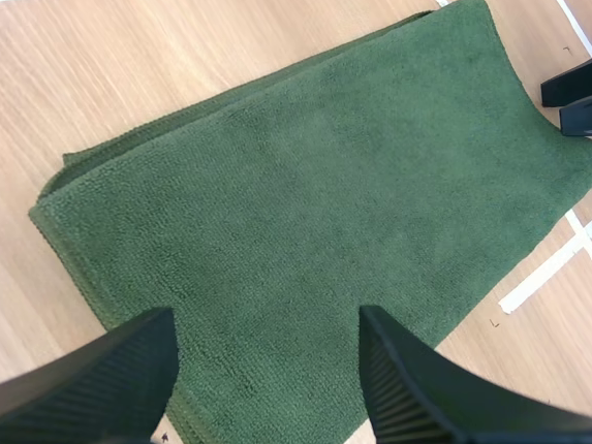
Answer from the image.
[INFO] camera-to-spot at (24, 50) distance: 8 in.
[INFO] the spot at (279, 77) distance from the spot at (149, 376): 8 in.
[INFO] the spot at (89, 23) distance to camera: 9 in.
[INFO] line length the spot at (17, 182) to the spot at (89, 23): 4 in.
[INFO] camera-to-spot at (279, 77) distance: 10 in.
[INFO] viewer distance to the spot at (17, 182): 8 in.
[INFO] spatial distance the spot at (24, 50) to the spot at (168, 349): 8 in.
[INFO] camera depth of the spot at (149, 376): 4 in.
